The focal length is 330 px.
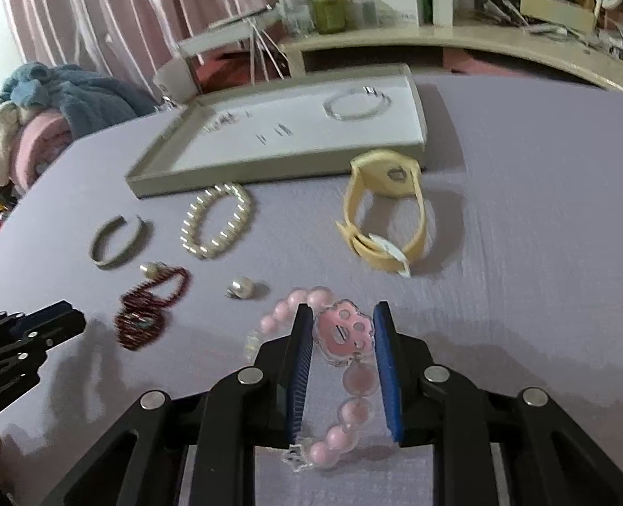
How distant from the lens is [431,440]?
0.209ft

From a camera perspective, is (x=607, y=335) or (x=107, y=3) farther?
(x=107, y=3)

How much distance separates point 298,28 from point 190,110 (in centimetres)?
44.8

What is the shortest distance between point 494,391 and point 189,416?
0.442 feet

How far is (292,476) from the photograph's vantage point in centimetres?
12.8

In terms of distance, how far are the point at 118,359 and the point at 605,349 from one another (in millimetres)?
304

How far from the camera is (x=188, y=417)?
68mm

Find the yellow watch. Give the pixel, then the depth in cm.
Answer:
(381,216), 22.1 cm

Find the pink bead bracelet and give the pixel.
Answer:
(344, 395)

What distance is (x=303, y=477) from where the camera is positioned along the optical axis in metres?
0.127

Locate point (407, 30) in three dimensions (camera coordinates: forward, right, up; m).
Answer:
(0.595, 0.209, 0.507)

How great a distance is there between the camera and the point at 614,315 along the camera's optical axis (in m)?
0.127

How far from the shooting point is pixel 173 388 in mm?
171

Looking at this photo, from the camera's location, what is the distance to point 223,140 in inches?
13.79

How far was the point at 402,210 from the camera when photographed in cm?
22.0

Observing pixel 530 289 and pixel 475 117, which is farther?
pixel 475 117

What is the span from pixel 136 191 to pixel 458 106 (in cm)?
35.7

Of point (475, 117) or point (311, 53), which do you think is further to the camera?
point (311, 53)

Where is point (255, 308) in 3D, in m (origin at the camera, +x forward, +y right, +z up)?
(0.196, -0.034, -0.034)
